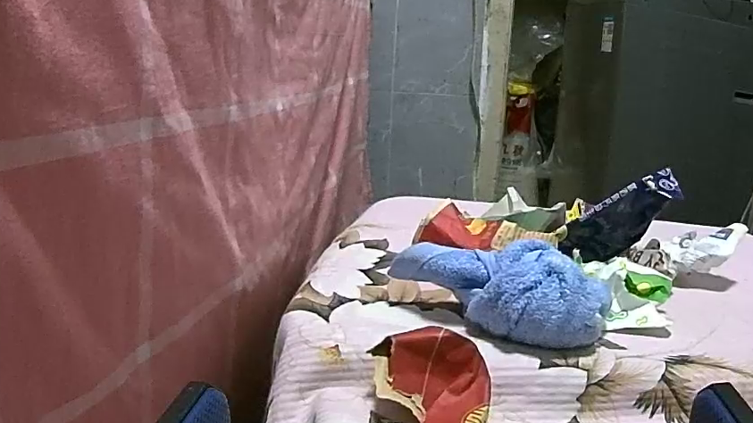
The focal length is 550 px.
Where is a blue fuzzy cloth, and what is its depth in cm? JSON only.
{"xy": [523, 294], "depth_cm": 29.8}
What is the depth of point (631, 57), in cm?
130.3
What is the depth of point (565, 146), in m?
1.762
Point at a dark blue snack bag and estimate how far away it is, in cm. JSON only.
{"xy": [617, 223], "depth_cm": 39.5}
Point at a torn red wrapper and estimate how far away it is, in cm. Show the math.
Position in the image: (439, 388)
Edge pixels: (376, 364), (489, 399)
Apparent size = √((489 - 376)² + (399 - 364)²) = 118 px
Actual size ≈ 6.0 cm
Depth = focal length × actual size / apparent size = 550 × 6.0 / 118 = 28.0 cm
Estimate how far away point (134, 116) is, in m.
0.194
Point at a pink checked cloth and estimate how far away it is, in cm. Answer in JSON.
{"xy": [5, 129], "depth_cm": 12.1}
